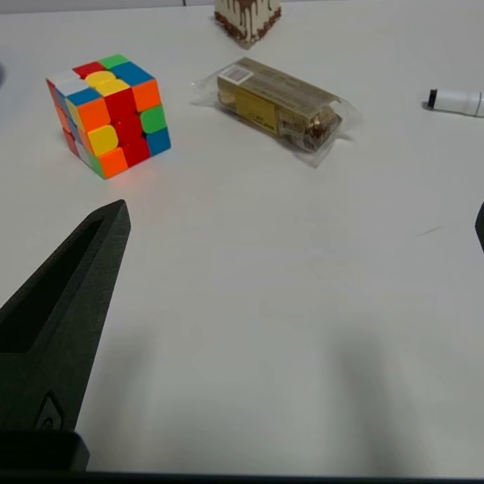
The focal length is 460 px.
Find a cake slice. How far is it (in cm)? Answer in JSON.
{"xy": [260, 3], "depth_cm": 45.5}
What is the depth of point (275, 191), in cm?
29.7
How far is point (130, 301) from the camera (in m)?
0.236
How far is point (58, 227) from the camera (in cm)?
27.9
